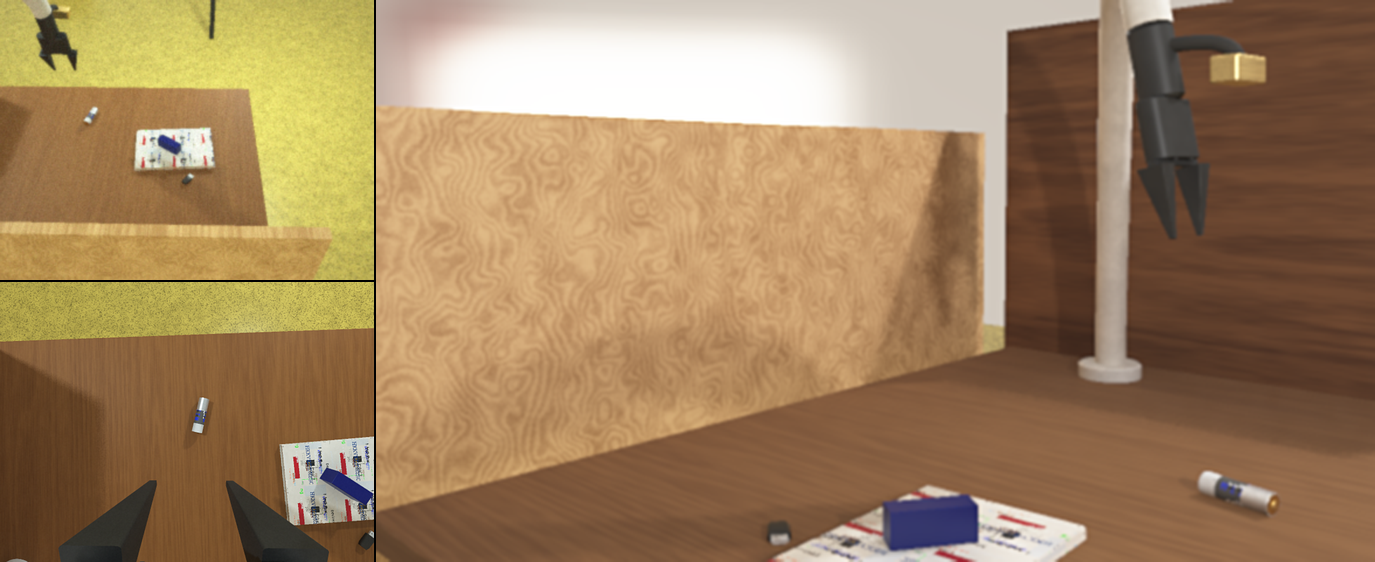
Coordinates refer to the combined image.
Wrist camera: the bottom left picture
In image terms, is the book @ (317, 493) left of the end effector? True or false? false
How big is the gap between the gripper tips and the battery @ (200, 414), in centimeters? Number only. 22.8
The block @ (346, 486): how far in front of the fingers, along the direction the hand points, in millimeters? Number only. 177
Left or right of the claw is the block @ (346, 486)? right
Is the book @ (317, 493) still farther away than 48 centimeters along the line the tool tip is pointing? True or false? false
